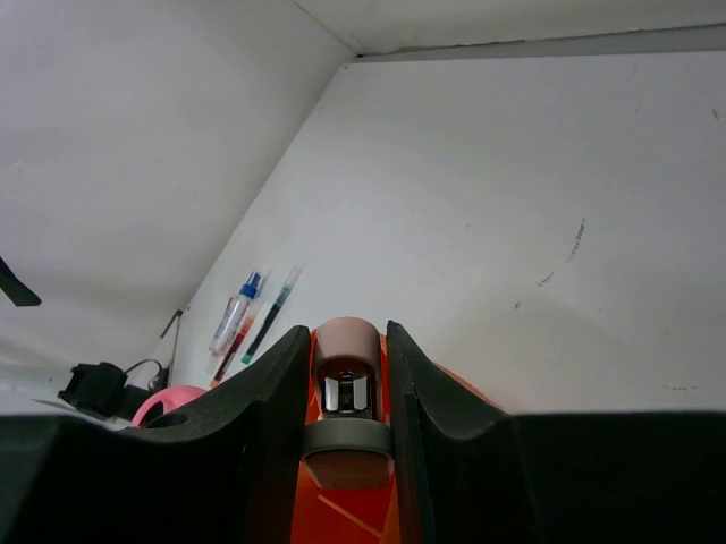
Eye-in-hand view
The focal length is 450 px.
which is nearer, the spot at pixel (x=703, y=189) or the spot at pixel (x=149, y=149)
The spot at pixel (x=703, y=189)

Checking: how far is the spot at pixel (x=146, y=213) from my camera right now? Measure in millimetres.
1002 millimetres

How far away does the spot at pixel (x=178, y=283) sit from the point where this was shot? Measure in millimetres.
1082 millimetres

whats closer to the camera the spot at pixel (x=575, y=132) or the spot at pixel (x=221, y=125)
The spot at pixel (x=575, y=132)

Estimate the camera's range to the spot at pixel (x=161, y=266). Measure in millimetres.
1057 millimetres

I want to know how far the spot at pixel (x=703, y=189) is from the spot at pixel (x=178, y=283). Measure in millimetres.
1069 millimetres

